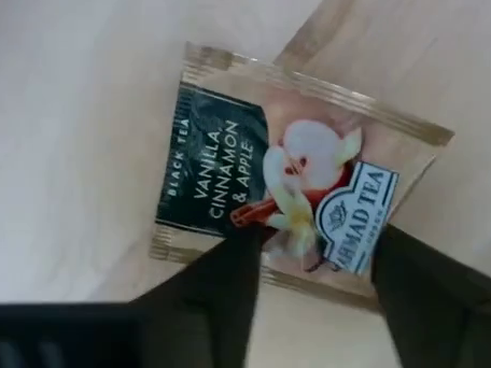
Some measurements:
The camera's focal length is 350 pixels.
<question>The loose tea sachet at (294, 174): lateral and vertical shift needed to align the TCP?</question>
<answer>Approximately 8 millimetres to the left and 28 millimetres up.</answer>
<question>The loose tea sachet at (294, 174) — depth?</question>
<answer>About 81 millimetres.</answer>
